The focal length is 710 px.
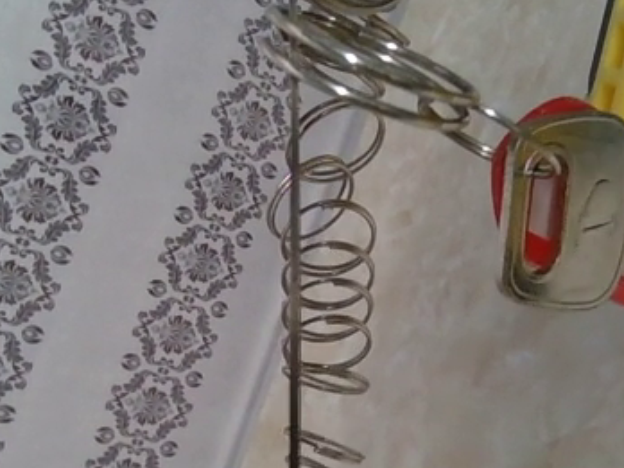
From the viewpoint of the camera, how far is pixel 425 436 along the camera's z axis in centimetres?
40.8

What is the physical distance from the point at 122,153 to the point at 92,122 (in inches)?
1.17

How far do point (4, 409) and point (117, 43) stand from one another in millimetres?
271

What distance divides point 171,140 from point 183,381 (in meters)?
0.19

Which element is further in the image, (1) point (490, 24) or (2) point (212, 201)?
(2) point (212, 201)

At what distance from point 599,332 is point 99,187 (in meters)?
0.35

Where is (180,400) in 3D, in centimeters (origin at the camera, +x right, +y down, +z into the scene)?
(-10.6, 13.4, 55.4)

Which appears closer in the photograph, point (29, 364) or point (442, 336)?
point (442, 336)

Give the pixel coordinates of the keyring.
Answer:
(540, 282)

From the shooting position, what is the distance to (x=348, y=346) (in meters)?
0.49

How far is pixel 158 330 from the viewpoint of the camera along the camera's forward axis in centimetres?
54.1

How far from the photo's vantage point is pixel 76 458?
0.51 m

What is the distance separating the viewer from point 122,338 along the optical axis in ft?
1.73

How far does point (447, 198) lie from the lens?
468 mm

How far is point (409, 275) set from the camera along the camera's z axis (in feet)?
1.54

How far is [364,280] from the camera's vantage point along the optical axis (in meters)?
0.51

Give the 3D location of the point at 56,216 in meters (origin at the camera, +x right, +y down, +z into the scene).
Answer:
(-0.180, -0.012, 0.495)

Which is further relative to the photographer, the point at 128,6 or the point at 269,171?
the point at 269,171
